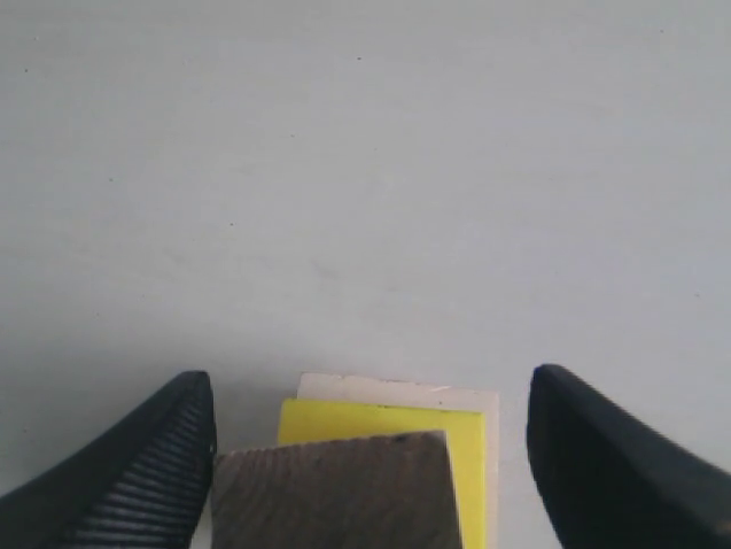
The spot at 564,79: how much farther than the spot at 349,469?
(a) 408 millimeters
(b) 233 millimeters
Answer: (b) 233 millimeters
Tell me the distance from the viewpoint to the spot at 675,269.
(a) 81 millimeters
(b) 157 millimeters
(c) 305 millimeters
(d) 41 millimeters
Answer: (c) 305 millimeters
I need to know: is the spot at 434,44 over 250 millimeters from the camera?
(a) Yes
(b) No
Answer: (a) Yes
